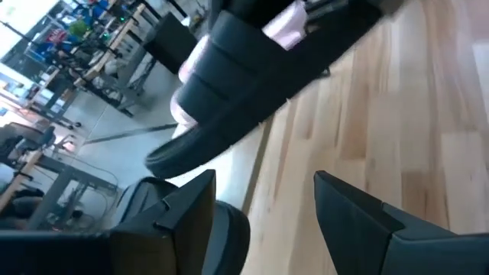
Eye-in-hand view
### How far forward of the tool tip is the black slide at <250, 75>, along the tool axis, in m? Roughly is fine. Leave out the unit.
0.04

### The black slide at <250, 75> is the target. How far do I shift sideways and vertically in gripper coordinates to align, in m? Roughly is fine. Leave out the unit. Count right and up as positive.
-0.01, 0.04

